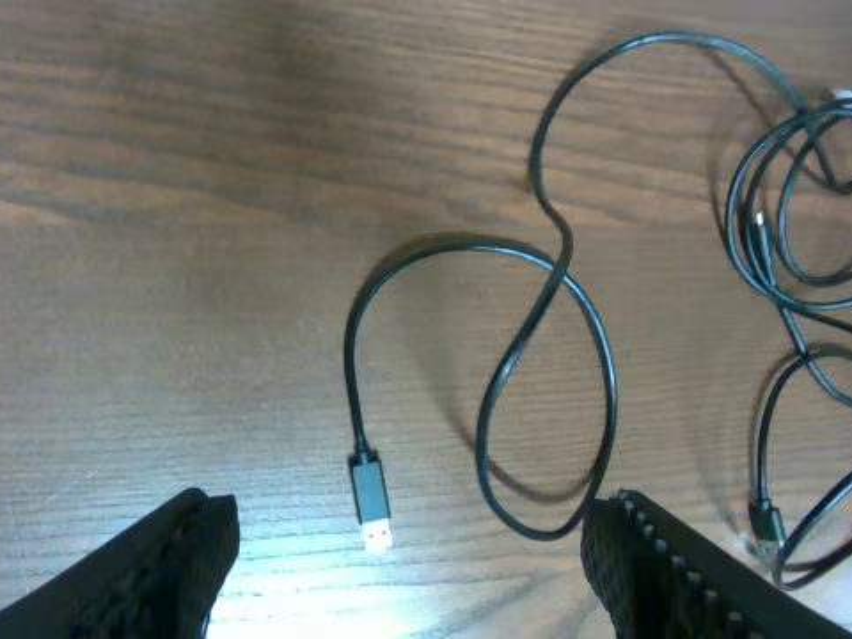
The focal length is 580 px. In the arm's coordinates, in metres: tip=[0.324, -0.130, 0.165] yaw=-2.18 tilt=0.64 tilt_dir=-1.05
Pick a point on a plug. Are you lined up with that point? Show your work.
Plug: at (371, 504)
Where the gripper would land if lowered vertically: (294, 435)
Gap right in the picture ≈ 0.035 m
Gap up in the picture ≈ -0.031 m
Picture right, in the arm's axes = (cos(yaw), sin(yaw)) = (cos(-2.18), sin(-2.18)) = (-0.572, -0.820)
Picture up, in the arm's axes = (-sin(yaw), cos(yaw)) = (0.820, -0.572)
Move = gap right × picture right + gap up × picture up = 0.035 × (-0.572, -0.820) + (-0.031) × (0.820, -0.572) = (-0.045, -0.011) m
New position = tip + move = (0.324, -0.130) + (-0.045, -0.011) = (0.279, -0.141) m
Distance to move = √((-0.045)² + (-0.011)²) = 0.046 m
Lined up (within 0.02 m)? 0.046 ≥ 0.02, so no
